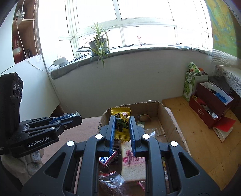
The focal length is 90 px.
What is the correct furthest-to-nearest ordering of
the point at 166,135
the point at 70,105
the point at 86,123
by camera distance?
1. the point at 70,105
2. the point at 86,123
3. the point at 166,135

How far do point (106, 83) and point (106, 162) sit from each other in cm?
59.3

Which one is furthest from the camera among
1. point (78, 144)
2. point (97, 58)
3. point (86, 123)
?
point (97, 58)

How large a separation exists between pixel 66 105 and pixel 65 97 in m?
0.096

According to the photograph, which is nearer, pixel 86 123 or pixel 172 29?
pixel 86 123

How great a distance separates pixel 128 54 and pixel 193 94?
23.67 inches

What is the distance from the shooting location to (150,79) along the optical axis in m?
0.666

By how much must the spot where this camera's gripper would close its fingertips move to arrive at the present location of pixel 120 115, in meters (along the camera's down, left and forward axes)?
(-0.007, 0.002, 0.001)

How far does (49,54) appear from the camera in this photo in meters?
0.631

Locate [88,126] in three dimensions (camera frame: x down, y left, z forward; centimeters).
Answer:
(11.2, 11.6, 30.3)

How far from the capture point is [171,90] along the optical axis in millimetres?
713

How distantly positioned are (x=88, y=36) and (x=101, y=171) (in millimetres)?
1506

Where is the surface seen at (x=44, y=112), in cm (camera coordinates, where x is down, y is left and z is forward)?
(13.9, 64.3, 56.8)

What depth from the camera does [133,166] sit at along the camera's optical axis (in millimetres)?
138

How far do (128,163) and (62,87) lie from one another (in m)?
0.793

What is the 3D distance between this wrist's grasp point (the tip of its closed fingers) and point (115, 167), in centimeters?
11.3

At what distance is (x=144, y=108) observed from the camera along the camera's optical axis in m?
0.270

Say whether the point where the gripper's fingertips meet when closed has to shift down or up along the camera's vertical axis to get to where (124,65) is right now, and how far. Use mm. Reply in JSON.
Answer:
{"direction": "up", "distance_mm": 241}

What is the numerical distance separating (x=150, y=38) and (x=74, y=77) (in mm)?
1157

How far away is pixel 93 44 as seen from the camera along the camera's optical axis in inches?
21.95

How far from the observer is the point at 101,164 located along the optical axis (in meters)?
0.129

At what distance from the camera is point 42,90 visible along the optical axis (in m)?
0.572

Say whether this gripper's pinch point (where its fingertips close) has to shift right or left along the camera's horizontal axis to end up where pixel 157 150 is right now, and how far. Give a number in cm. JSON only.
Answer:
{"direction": "right", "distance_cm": 2.8}

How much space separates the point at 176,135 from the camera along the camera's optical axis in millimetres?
160

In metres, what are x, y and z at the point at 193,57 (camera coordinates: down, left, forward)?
(-0.314, -0.600, 0.543)

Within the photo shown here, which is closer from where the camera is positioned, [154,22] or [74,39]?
[154,22]
